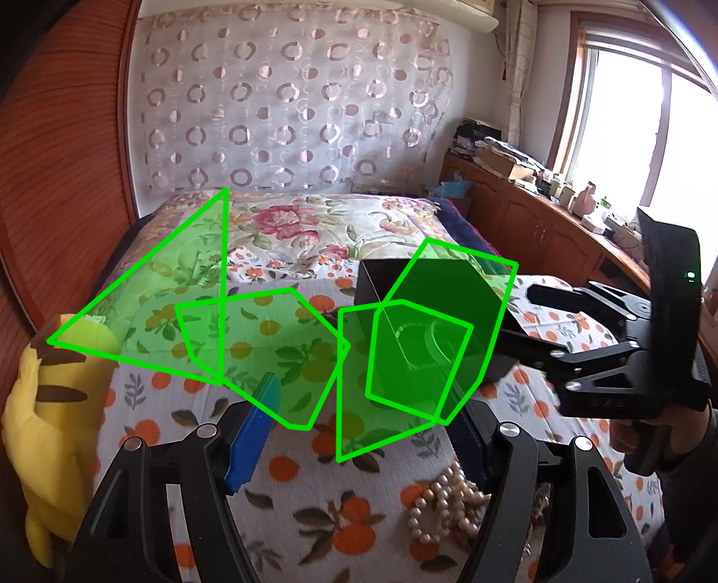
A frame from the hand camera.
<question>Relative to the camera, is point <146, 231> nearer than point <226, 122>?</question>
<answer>Yes</answer>
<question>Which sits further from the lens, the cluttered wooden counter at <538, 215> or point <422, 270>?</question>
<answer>The cluttered wooden counter at <538, 215></answer>
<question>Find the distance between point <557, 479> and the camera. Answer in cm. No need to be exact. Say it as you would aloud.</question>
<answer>Five centimetres</answer>
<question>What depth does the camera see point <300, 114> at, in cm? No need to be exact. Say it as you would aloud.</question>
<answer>One hundred fifty-three centimetres</answer>
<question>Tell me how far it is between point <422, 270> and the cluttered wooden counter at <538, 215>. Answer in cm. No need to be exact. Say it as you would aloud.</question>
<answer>One hundred forty-five centimetres</answer>
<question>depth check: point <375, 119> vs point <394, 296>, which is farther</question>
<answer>Point <375, 119></answer>
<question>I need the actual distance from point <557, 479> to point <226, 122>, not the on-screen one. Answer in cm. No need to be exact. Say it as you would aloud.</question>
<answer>Two hundred nine centimetres</answer>
